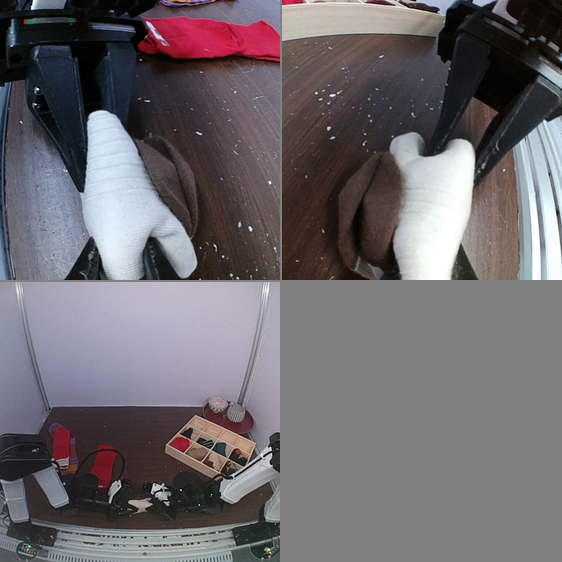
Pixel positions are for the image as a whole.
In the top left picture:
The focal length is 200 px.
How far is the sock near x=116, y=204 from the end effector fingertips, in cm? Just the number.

3.2

